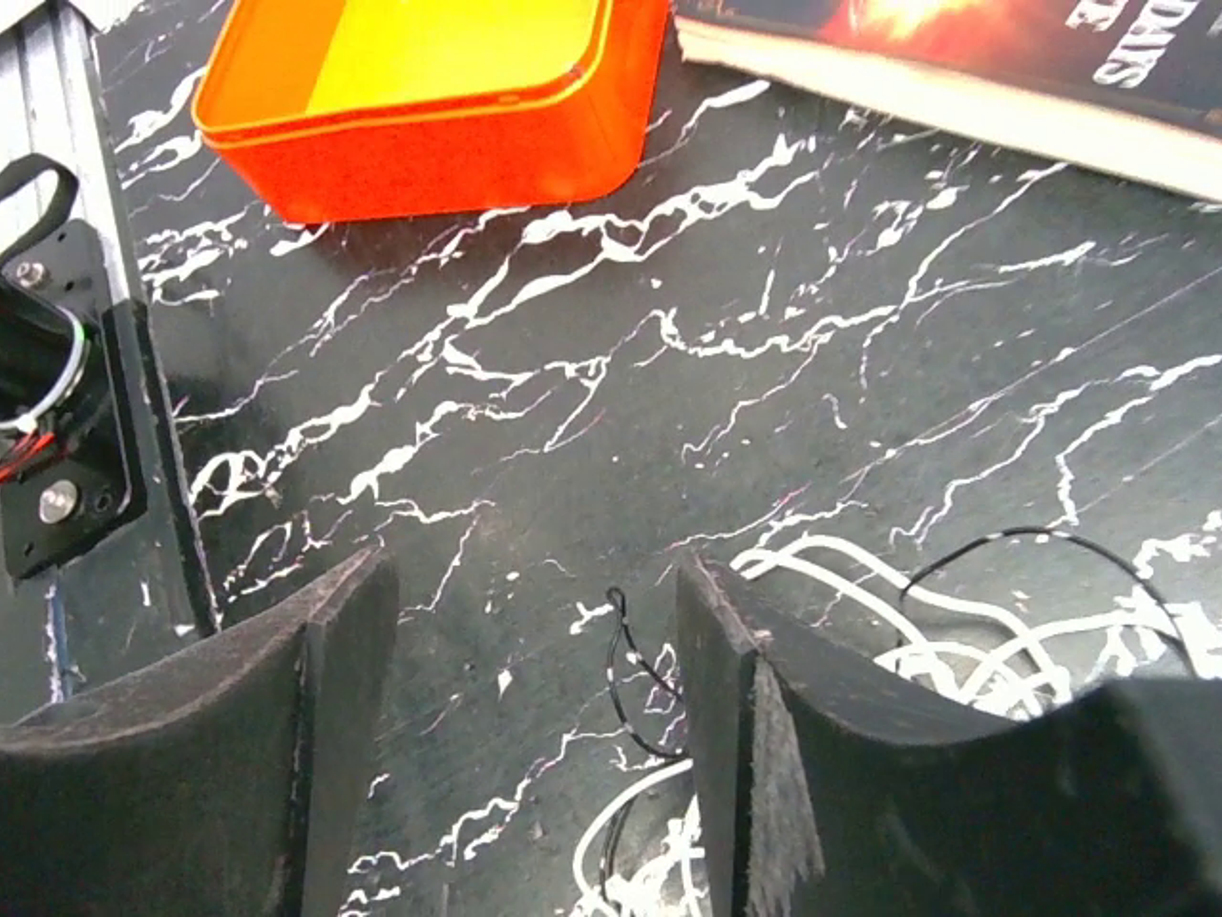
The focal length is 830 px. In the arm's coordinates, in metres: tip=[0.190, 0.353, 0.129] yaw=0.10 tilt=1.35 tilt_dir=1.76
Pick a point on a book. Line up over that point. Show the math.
Book: pixel (1154, 90)
Where the gripper would land: (680, 687)
Offset right in the picture: about 0.164 m
Offset up in the picture: about 0.162 m
Picture right, in the arm's axes = (cos(yaw), sin(yaw)) = (cos(0.10), sin(0.10)) = (0.995, 0.100)
Picture up, in the arm's axes = (-sin(yaw), cos(yaw)) = (-0.100, 0.995)
Move = offset right * picture right + offset up * picture up = 0.164 * (0.995, 0.100) + 0.162 * (-0.100, 0.995) = (0.147, 0.178) m
Goal = tip + move = (0.190, 0.353) + (0.147, 0.178) = (0.337, 0.531) m
Distance to move = sqrt(0.147^2 + 0.178^2) = 0.231 m
Lined up to begin with (within 0.02 m)? 0.231 >= 0.02, so no
